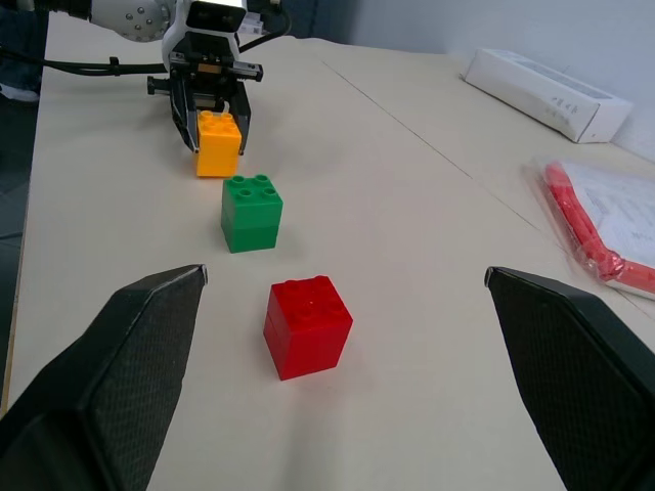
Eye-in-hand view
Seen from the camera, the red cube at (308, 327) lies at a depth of 7.1 in.
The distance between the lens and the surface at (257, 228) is 10.2 in.
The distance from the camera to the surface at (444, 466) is 7.2 in.
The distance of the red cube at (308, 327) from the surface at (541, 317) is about 4.6 in.
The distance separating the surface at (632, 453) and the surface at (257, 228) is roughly 8.8 in.
